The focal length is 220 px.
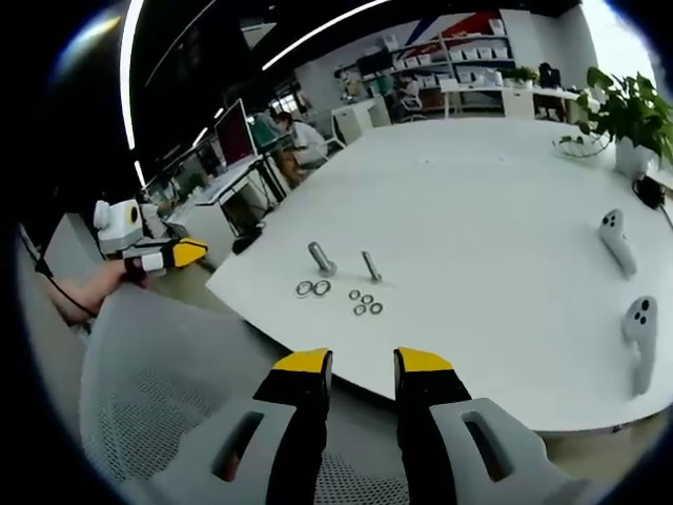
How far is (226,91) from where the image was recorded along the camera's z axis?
3.472 meters

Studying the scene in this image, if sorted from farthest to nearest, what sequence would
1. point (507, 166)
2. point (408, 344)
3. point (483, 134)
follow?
point (483, 134), point (507, 166), point (408, 344)

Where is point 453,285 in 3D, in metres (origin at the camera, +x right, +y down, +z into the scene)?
(0.140, 0.047, 0.289)

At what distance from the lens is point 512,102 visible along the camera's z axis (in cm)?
171.0

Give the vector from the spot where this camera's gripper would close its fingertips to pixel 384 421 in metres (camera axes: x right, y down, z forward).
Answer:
(0.023, 0.134, 0.067)

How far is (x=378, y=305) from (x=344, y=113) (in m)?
3.704

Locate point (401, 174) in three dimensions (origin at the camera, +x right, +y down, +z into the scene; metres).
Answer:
(0.134, -0.222, 0.595)

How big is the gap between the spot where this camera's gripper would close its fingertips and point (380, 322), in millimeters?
171

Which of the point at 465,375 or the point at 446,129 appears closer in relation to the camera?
the point at 465,375

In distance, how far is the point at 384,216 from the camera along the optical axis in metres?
0.470

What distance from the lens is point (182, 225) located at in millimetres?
1694

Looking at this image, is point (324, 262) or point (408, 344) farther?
point (324, 262)

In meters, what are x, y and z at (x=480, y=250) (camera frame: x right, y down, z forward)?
(0.199, -0.002, 0.312)

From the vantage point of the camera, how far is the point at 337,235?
0.481 m

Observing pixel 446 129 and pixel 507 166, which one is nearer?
pixel 507 166

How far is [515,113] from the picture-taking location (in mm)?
1782

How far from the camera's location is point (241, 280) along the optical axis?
0.496m

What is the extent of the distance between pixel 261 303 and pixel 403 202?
373 mm

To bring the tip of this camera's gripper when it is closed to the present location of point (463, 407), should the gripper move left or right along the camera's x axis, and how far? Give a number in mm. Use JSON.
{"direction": "right", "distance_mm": 24}

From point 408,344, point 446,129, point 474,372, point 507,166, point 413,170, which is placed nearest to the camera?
point 474,372

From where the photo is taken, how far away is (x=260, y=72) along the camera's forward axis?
370.6 centimetres

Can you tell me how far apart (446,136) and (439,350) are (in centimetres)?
79.7

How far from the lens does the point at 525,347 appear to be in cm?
18.4

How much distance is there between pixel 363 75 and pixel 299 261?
435.4 centimetres

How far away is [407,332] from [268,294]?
28.5cm

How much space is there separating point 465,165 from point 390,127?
0.724m

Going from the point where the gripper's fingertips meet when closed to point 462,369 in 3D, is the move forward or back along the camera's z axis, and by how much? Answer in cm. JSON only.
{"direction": "forward", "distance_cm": 7.6}
